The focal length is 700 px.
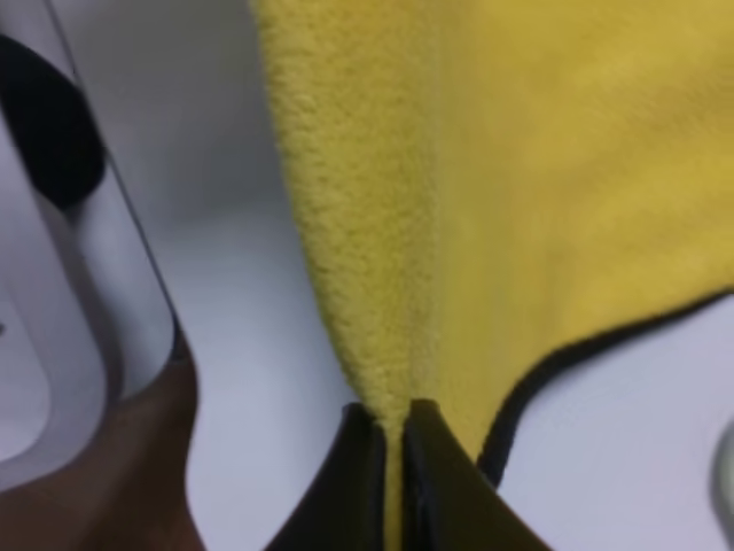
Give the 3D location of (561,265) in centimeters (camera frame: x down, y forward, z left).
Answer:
(-0.4, 26.2, -7.2)

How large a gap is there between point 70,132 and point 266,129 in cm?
6.6

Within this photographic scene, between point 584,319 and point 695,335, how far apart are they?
48 mm

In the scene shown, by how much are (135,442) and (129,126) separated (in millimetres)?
115

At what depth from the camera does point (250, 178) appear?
10.07 inches

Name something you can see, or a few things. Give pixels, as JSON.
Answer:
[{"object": "cloth", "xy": [516, 172]}]

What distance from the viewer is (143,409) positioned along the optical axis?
0.260 metres

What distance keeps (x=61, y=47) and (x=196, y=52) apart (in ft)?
0.149

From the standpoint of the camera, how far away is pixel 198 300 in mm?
261

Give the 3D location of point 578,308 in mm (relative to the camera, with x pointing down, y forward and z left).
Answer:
(12, 268, -80)

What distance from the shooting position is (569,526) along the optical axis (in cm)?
28.7

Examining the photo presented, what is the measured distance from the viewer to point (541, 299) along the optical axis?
26.1 cm

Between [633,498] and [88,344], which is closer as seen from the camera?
[88,344]

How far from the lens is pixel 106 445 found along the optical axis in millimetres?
259

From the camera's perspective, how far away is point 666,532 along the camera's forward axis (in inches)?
11.44

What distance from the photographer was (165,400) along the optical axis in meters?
0.260
